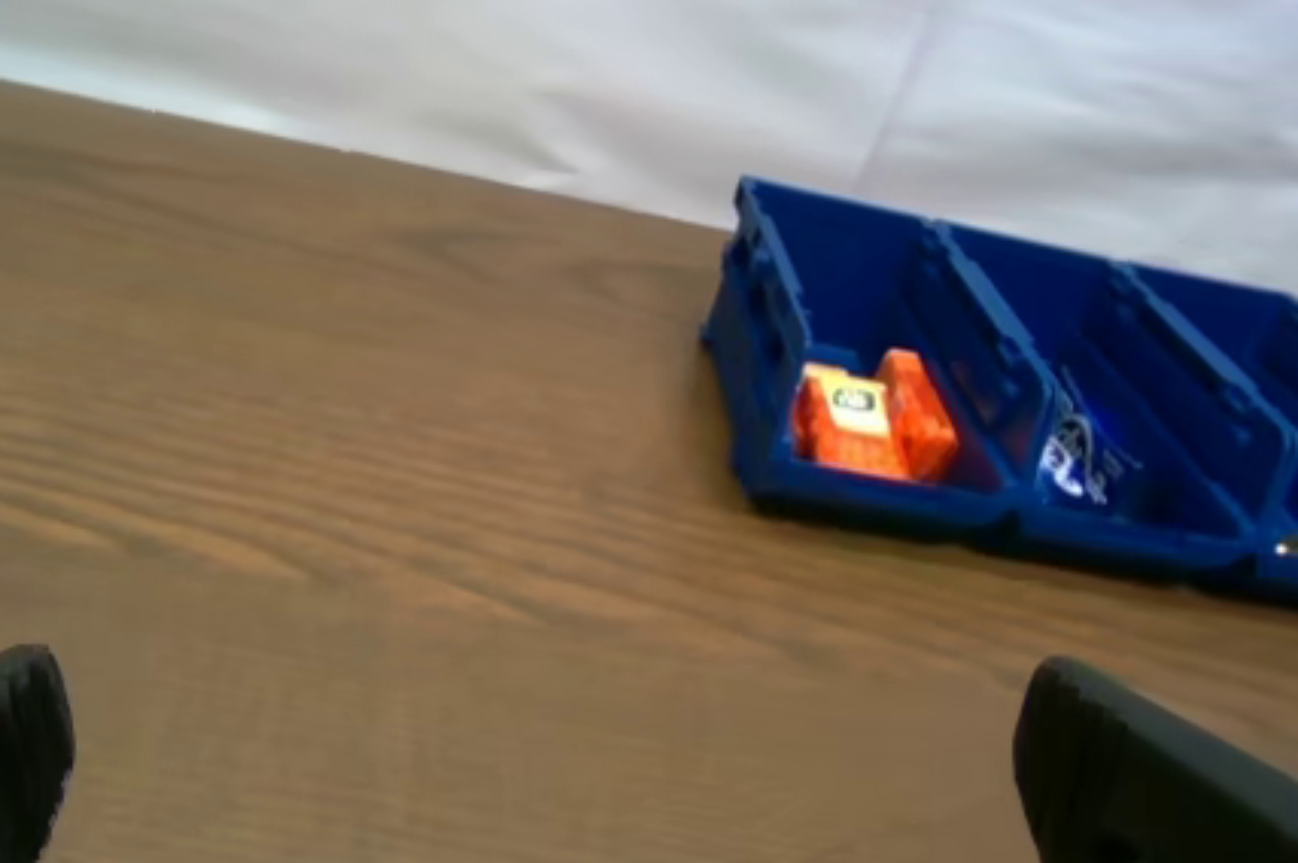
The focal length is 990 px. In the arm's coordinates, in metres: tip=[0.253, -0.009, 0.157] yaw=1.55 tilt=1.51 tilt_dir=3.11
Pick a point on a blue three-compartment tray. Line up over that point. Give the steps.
Blue three-compartment tray: at (1156, 357)
Spot straight below the gripper: below the picture
Gap right in the picture: about 0.286 m
Gap up in the picture: about 0.327 m
Picture right, in the arm's axes = (cos(yaw), sin(yaw)) = (cos(1.55), sin(1.55)) = (0.021, 1.000)
Picture up, in the arm's axes = (-sin(yaw), cos(yaw)) = (-1.000, 0.021)
Move = gap right * picture right + gap up * picture up = 0.286 * (0.021, 1.000) + 0.327 * (-1.000, 0.021) = (-0.321, 0.293) m
New position = tip + move = (0.253, -0.009) + (-0.321, 0.293) = (-0.068, 0.284) m
Length of the move = sqrt((-0.321)^2 + 0.293^2) = 0.435 m
Lined up to begin with (within 0.02 m)? 0.435 >= 0.02, so no
